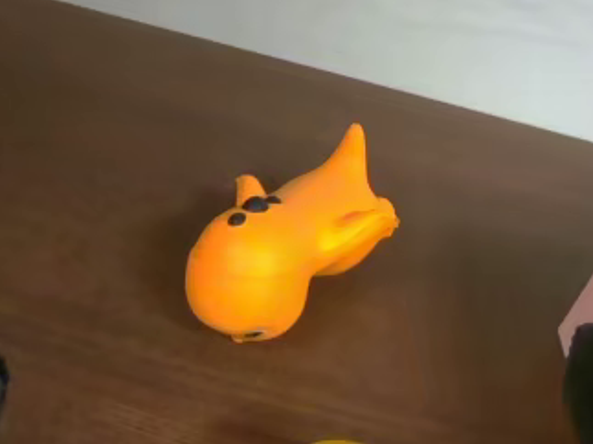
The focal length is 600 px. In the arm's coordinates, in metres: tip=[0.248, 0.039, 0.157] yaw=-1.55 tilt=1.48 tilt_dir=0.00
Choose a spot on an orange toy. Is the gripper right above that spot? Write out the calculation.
Orange toy: pixel (296, 235)
Going straight down, the gripper lands: below the picture
Offset right in the picture ≈ 0.026 m
Offset up in the picture ≈ 0.167 m
Picture right, in the arm's axes = (cos(yaw), sin(yaw)) = (cos(-1.55), sin(-1.55)) = (0.021, -1.000)
Picture up, in the arm's axes = (-sin(yaw), cos(yaw)) = (1.000, 0.021)
Move = offset right × picture right + offset up × picture up = 0.026 × (0.021, -1.000) + 0.167 × (1.000, 0.021) = (0.168, -0.022) m
Goal = tip + move = (0.248, 0.039) + (0.168, -0.022) = (0.416, 0.017) m
Length of the move = √(0.168² + (-0.022)²) = 0.169 m
Lined up (within 0.02 m)? 0.169 ≥ 0.02, so no
